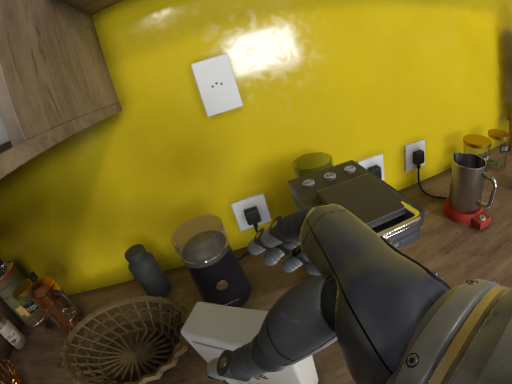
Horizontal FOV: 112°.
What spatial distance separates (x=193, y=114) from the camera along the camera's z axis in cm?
53.2

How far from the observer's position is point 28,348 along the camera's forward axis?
47.1 centimetres

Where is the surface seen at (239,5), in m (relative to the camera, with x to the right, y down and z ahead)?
(-0.034, -0.386, 0.447)

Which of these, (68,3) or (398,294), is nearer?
(398,294)

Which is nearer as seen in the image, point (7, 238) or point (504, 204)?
point (504, 204)

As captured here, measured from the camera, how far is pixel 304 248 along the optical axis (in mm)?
124

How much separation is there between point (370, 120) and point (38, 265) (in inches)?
41.98

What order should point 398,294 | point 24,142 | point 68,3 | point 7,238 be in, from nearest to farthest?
point 398,294 < point 24,142 < point 68,3 < point 7,238

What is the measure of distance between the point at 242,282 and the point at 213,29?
1.724 ft

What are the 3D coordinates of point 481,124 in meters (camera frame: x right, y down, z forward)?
(0.822, -0.246, 0.685)

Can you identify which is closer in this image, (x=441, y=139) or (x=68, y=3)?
(x=68, y=3)

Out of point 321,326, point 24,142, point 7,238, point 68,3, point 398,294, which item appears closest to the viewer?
point 398,294

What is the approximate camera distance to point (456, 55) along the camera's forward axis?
0.562 m

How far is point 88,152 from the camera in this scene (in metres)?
0.516

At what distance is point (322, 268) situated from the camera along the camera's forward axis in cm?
10.5

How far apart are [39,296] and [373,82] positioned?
3.261 feet

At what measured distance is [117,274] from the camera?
66.9 centimetres

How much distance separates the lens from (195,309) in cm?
28.1

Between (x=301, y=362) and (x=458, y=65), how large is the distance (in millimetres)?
886

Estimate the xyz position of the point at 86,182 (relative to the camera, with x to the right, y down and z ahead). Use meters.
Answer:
(-0.410, -0.023, 0.543)

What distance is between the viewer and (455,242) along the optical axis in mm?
477

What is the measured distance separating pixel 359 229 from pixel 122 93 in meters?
0.546

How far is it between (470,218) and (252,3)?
707mm
